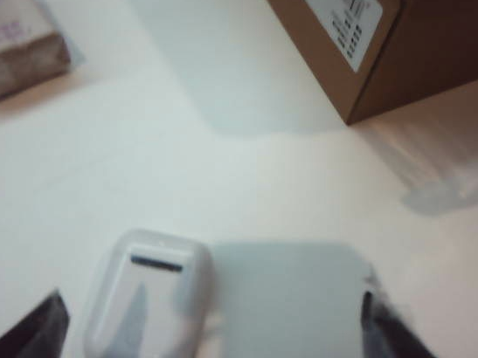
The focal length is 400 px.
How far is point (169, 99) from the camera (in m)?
0.230
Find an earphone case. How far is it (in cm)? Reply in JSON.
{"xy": [147, 297], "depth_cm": 15.7}
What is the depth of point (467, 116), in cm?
23.7
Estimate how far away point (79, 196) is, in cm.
19.8
